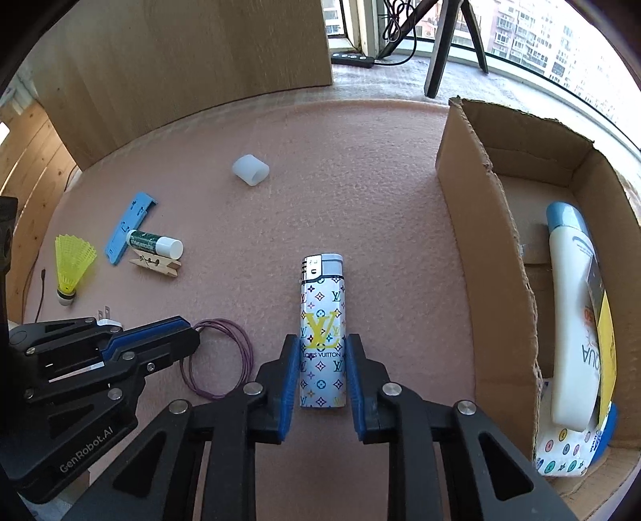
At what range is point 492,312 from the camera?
0.308 ft

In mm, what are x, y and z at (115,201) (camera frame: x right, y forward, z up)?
(-261, 221, 97)

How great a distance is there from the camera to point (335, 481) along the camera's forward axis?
4.13 inches

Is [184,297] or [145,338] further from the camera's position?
[184,297]

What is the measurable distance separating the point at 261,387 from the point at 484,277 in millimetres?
111

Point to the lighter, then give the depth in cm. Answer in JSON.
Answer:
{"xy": [321, 333], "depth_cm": 11.8}

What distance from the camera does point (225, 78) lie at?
0.214m

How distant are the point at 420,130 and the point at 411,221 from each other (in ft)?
0.336

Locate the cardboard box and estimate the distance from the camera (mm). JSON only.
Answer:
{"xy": [477, 225], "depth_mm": 105}

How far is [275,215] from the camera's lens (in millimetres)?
167

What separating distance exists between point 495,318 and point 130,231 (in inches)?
10.67

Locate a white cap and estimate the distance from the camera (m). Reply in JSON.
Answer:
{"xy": [250, 169], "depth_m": 0.173}

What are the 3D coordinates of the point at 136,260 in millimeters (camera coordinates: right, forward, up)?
(-154, 163, 15)

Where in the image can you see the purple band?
(218, 358)

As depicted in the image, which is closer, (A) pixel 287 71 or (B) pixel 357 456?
(B) pixel 357 456

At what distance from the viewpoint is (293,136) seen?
0.638ft

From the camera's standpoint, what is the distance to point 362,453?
0.109 m

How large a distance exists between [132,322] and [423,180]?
10.02 inches

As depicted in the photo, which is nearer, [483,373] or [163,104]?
[483,373]

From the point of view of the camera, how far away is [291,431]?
11.9 cm

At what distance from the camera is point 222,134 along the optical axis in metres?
0.217
